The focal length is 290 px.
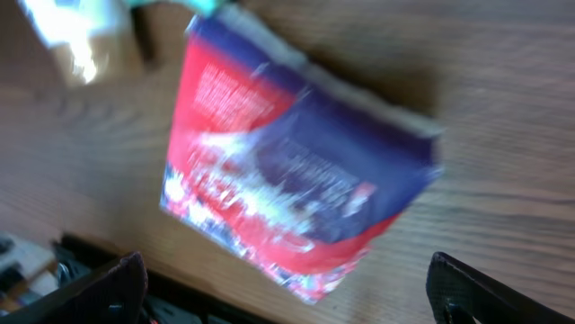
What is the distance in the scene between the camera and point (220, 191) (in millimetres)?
162

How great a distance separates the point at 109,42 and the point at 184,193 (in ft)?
0.330

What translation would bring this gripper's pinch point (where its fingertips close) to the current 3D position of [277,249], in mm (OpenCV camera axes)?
(-4, 15, 67)

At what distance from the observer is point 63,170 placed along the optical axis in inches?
12.86

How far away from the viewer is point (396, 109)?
0.533ft

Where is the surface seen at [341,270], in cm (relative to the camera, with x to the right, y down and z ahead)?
(3.1, 5.9, 15.6)

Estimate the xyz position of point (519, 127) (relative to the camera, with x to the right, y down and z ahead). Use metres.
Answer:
(0.118, -0.017, 0.145)

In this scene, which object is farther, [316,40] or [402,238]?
[402,238]

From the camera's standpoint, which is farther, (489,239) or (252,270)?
(252,270)

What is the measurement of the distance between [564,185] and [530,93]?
53mm

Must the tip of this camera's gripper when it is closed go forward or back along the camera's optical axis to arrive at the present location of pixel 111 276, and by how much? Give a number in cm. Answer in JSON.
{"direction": "back", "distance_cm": 1.8}

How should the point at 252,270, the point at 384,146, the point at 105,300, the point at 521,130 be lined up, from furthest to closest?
the point at 252,270
the point at 521,130
the point at 384,146
the point at 105,300

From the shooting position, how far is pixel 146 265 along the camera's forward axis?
346 mm

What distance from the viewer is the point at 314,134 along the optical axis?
0.129 m

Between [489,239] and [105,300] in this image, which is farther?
[489,239]

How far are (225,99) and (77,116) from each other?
21.8cm

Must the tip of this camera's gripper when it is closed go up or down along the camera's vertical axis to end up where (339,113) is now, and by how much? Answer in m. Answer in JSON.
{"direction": "up", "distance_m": 0.055}

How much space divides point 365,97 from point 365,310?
0.179m

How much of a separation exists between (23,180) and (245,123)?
15.65 inches

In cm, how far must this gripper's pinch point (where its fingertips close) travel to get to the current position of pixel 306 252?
6.2

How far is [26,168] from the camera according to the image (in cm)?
35.8

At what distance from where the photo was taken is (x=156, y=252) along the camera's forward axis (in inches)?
12.75

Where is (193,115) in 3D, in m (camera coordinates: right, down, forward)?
(-0.047, -0.023, 0.148)

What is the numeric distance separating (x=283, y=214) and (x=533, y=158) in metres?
0.132

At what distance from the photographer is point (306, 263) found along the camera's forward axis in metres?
0.158

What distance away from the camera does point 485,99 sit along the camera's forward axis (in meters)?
0.146

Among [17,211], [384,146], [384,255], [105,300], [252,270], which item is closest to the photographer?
[105,300]
